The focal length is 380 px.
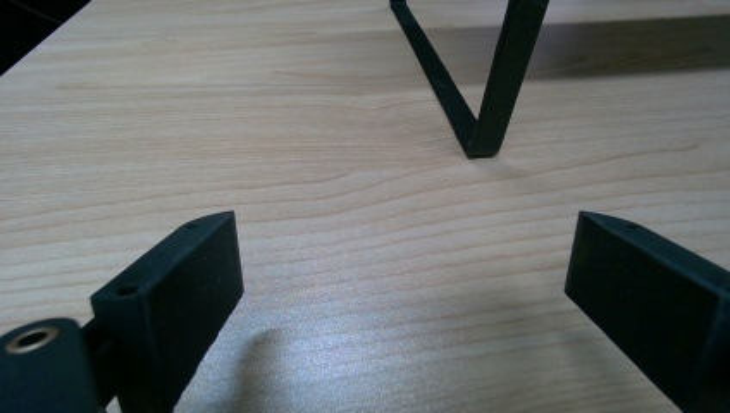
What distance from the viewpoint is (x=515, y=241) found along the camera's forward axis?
17.4 centimetres

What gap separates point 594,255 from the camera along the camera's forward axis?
9.2cm

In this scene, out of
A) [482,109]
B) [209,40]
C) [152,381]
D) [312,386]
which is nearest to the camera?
[152,381]

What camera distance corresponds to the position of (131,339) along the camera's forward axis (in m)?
0.063

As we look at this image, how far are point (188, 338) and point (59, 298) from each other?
0.389 ft

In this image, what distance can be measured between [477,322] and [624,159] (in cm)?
14.8

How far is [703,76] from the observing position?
11.46 inches

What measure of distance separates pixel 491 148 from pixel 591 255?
12.9cm

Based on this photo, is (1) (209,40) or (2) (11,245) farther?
(1) (209,40)

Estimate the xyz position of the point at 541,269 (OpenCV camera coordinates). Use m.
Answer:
(0.077, 0.027, 0.163)

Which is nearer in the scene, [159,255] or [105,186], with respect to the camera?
[159,255]

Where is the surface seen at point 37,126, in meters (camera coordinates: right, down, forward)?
(-0.213, -0.052, 0.241)

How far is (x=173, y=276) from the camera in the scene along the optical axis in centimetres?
7.0

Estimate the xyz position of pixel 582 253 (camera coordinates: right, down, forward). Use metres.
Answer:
(0.056, 0.012, 0.096)

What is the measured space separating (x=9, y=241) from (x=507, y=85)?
0.816 ft

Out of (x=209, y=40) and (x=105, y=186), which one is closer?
(x=105, y=186)

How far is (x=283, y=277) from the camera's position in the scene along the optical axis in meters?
0.160

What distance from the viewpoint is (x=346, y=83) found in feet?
0.926

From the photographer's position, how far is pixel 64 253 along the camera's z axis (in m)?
0.168

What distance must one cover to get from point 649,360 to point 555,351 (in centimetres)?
6.4

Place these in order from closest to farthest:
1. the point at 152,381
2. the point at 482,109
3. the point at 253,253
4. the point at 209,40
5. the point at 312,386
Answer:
the point at 152,381, the point at 312,386, the point at 253,253, the point at 482,109, the point at 209,40

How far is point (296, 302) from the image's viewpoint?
0.497 feet

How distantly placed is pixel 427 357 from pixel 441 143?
133 mm
